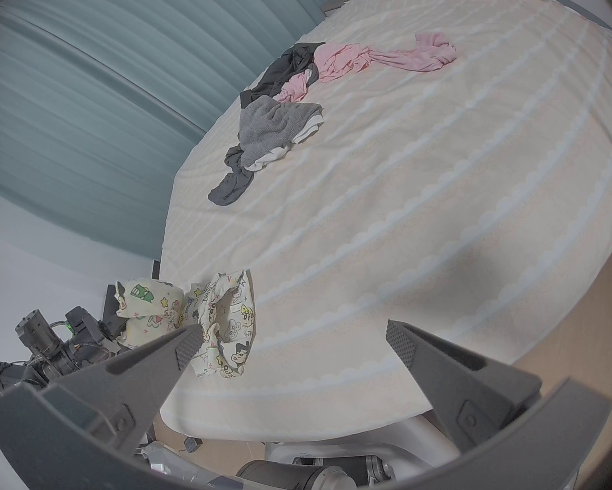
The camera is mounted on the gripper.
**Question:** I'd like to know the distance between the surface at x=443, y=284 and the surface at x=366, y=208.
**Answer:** About 143 millimetres

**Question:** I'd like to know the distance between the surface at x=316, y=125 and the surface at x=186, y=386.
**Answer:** About 711 millimetres

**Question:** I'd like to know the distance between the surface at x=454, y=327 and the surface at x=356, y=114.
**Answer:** About 389 millimetres

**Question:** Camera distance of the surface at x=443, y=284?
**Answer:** About 192 millimetres

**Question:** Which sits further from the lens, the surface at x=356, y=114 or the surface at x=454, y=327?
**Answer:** The surface at x=356, y=114

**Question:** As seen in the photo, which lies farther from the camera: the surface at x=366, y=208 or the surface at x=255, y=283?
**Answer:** The surface at x=255, y=283

